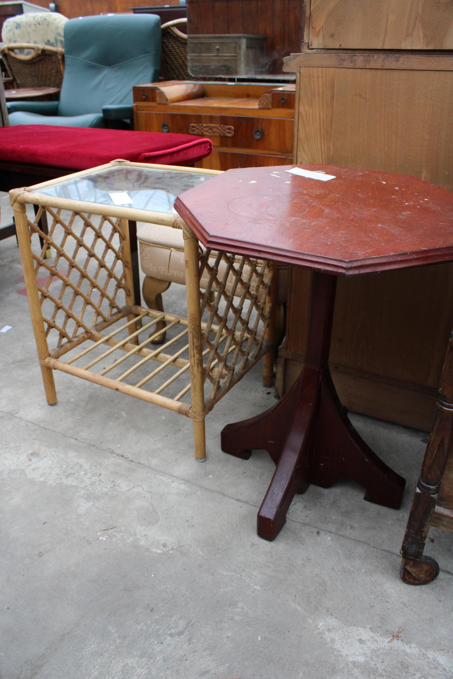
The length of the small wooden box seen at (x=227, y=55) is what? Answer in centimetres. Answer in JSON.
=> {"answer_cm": 33}
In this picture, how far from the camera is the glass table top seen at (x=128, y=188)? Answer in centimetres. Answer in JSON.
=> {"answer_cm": 172}
